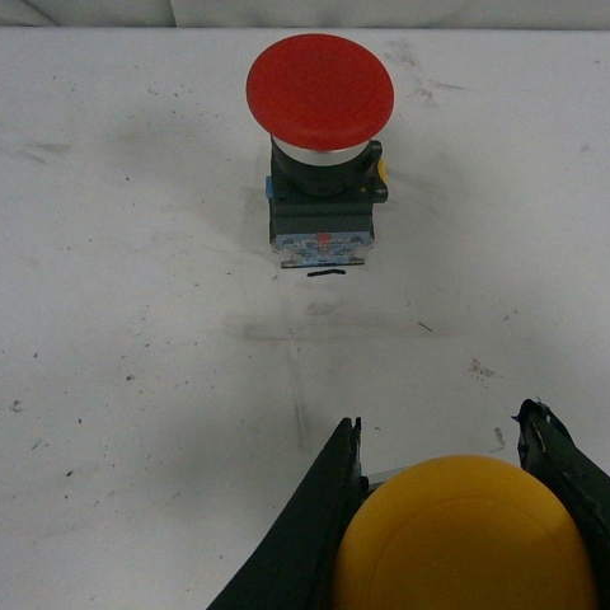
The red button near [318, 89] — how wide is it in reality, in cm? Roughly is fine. 4 centimetres
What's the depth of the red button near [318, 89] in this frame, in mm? 132 millimetres
